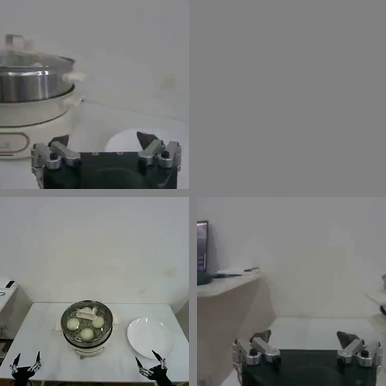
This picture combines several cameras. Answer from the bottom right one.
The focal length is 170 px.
Is the distance from the camera to point (314, 300) greater than the distance to point (348, 330)? Reply YES or NO. -> YES.
closest to cam between point (255, 309) and point (356, 333)? Reply in plain English. -> That would be point (356, 333).
I need to know: is point (336, 325) over 64 inches from the camera? Reply YES or NO. -> NO.
Let me know whether point (203, 342) is farther from the camera than 20 inches. Reply YES or NO. -> YES.
